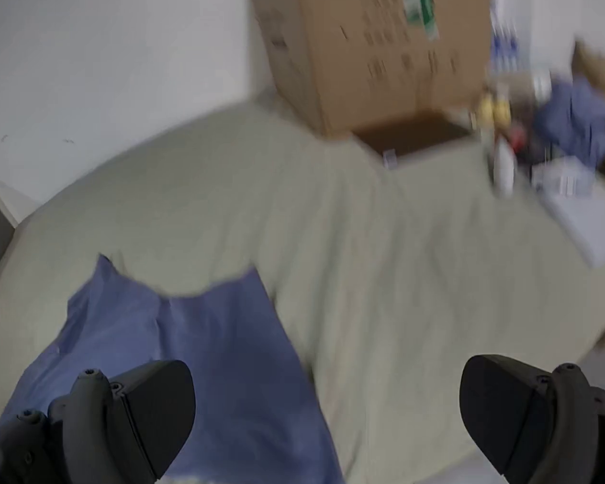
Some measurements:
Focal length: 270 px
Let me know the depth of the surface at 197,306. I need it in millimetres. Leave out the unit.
356
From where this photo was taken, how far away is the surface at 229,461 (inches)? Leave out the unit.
8.5
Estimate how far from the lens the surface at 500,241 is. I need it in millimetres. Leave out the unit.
330
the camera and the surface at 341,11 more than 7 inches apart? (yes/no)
yes
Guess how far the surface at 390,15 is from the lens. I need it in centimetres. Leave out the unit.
43.1
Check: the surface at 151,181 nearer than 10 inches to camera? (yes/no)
no
